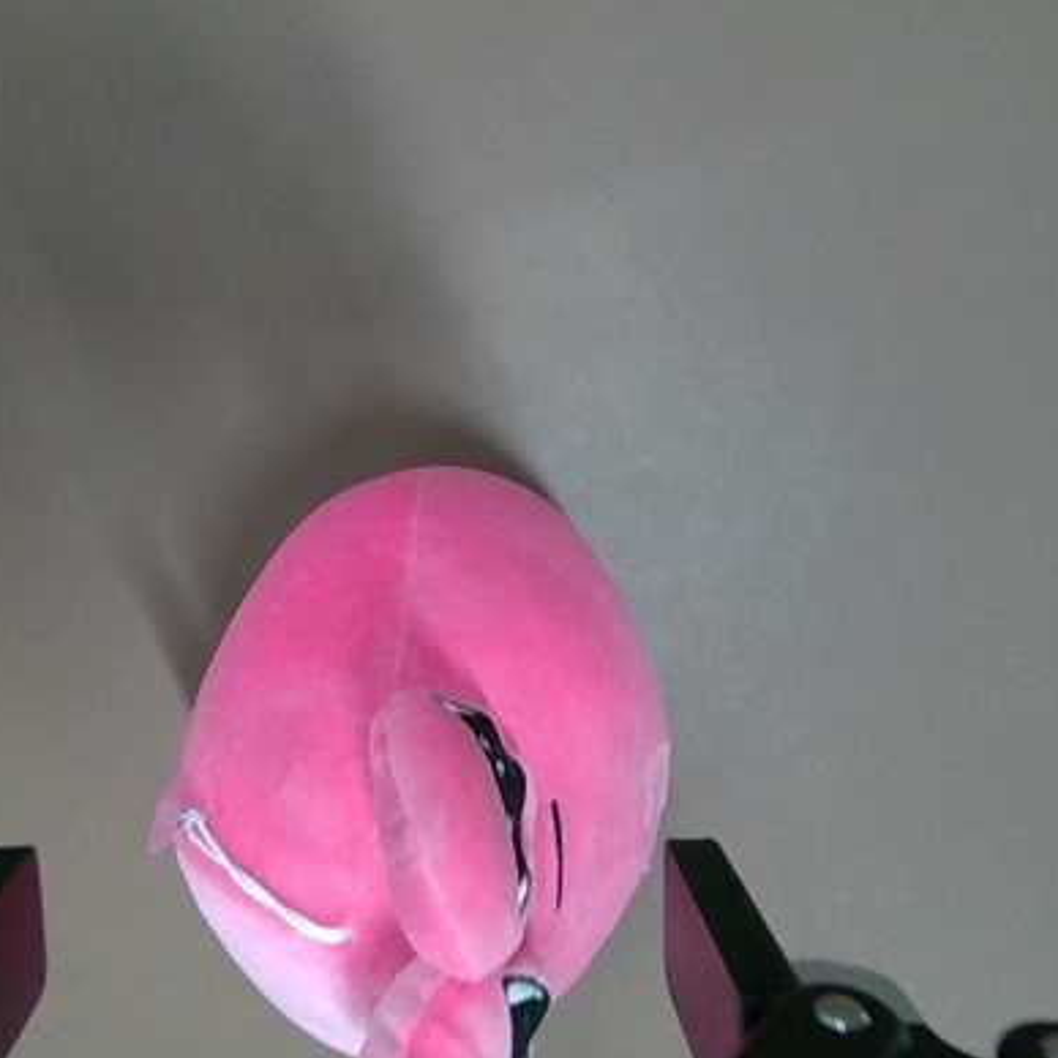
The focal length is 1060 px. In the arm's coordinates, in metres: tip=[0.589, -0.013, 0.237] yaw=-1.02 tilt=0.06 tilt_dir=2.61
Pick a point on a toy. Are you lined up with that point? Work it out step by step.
Toy: pixel (418, 745)
Where the gripper would land: (401, 640)
Offset right in the picture ≈ 0.006 m
Offset up in the picture ≈ -0.009 m
Picture right, in the arm's axes = (cos(yaw), sin(yaw)) = (cos(-1.02), sin(-1.02)) = (0.523, -0.852)
Picture up, in the arm's axes = (-sin(yaw), cos(yaw)) = (0.852, 0.523)
Move = offset right × picture right + offset up × picture up = 0.006 × (0.523, -0.852) + (-0.009) × (0.852, 0.523) = (-0.005, -0.010) m
New position = tip + move = (0.589, -0.013) + (-0.005, -0.010) = (0.584, -0.023) m
Distance to move = √((-0.005)² + (-0.010)²) = 0.011 m
Lined up (within 0.02 m)? 0.011 < 0.02, so yes
